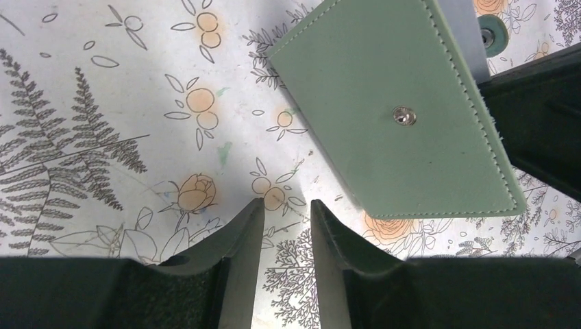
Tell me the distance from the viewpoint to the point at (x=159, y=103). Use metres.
0.132 m.
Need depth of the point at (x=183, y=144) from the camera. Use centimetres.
13.6 cm.
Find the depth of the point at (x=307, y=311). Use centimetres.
16.6 cm.
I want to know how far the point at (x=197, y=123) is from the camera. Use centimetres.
13.8 cm.
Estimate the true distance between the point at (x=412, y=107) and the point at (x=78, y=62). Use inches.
5.3 in.
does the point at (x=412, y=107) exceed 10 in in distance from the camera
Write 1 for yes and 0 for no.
0
